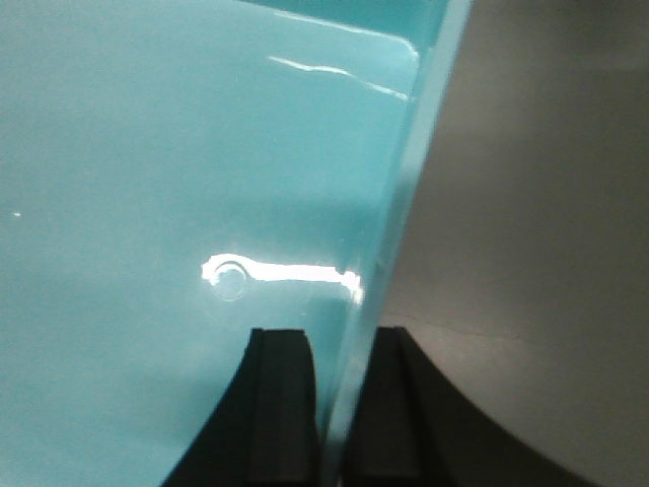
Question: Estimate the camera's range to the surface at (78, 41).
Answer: Approx. 196 mm

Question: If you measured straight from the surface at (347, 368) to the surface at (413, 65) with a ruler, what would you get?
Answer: Approx. 123 mm

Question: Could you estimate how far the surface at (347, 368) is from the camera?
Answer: Approx. 90 mm

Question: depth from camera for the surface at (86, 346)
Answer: Approx. 178 mm

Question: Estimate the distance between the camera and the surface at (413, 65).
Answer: Approx. 177 mm

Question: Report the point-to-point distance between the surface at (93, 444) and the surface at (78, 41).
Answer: Approx. 150 mm

